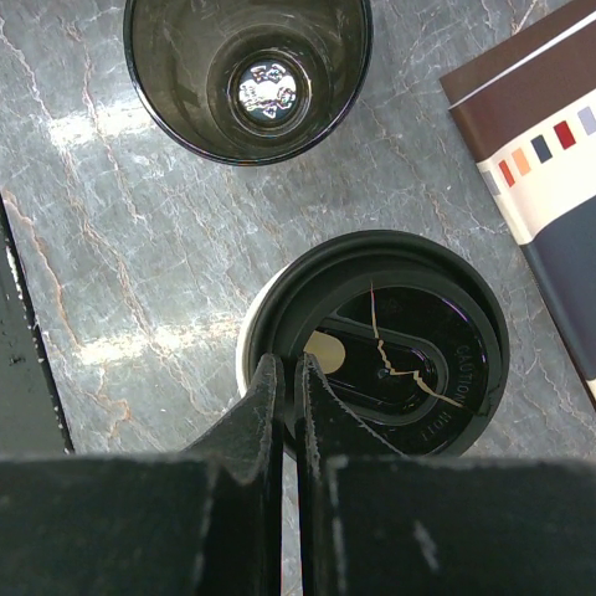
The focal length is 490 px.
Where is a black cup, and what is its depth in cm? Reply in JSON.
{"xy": [248, 81], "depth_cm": 26.1}
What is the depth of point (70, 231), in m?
0.281
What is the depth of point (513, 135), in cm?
26.0
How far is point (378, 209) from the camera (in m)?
0.274
